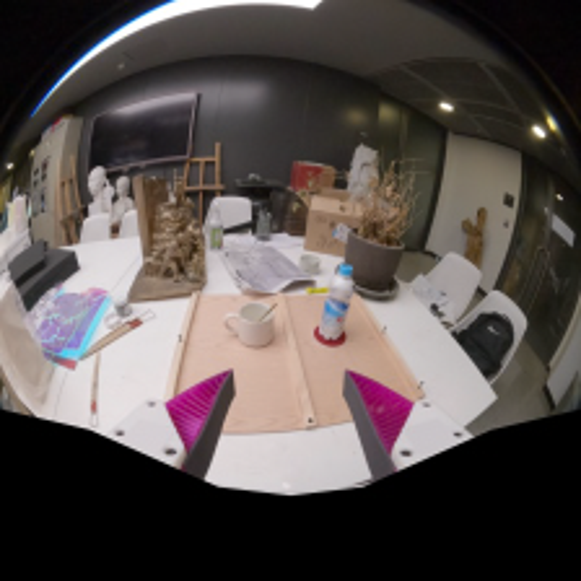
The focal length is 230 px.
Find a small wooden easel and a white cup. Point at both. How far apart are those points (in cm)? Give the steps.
Small wooden easel: at (216, 159), depth: about 209.2 cm
White cup: at (245, 322), depth: about 50.4 cm
Gap in the image plane: about 166.3 cm
Depth gap = 209.2 - 50.4 = 158.8 cm
Straight-line distance = sqrt(gap in the image plane^2 + depth gap^2) = sqrt(166.3^2 + 158.8^2) = 229.9 cm
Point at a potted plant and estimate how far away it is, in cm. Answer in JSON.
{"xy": [374, 252], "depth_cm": 73.1}
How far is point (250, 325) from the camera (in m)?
0.503
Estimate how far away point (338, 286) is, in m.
0.507
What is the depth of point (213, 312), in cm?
63.2
